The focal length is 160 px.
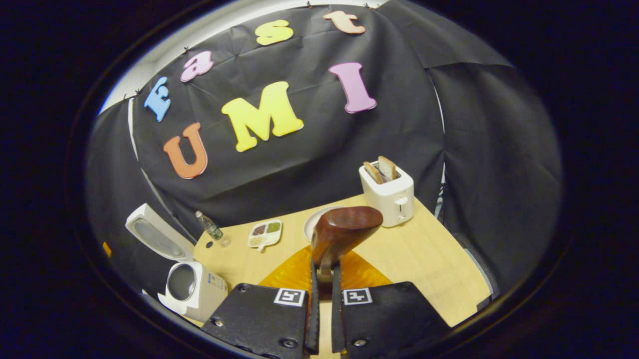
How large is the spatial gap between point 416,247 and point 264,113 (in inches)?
32.60

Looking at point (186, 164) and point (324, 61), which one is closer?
point (324, 61)

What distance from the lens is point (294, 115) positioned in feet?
2.17

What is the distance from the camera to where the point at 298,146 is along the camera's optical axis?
71.6 centimetres

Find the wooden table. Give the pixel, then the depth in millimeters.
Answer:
(424, 264), 292 millimeters

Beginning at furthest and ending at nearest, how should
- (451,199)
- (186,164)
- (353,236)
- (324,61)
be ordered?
(451,199)
(186,164)
(324,61)
(353,236)

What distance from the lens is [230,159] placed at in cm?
70.7

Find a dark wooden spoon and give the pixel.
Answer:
[344, 230]

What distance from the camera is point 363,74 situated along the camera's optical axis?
22.75 inches

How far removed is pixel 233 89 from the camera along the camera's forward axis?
56.9 centimetres

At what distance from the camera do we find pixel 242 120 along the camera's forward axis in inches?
25.43

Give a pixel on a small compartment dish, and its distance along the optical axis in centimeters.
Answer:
(264,233), 60.8 centimeters

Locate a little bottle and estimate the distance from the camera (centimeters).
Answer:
(208,227), 52.9 centimeters

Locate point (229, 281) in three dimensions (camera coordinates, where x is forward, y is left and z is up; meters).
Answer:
(0.394, 0.330, -0.408)

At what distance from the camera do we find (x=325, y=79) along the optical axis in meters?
0.59

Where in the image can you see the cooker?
[192,289]

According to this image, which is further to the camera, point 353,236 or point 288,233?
point 288,233

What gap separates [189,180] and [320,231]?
967 millimetres

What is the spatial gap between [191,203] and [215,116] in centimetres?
58.8

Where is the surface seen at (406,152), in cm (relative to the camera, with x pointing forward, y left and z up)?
(74.6, -44.8, 17.8)

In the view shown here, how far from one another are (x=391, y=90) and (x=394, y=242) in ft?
2.45

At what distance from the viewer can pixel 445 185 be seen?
32.21 inches

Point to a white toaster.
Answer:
(388,192)
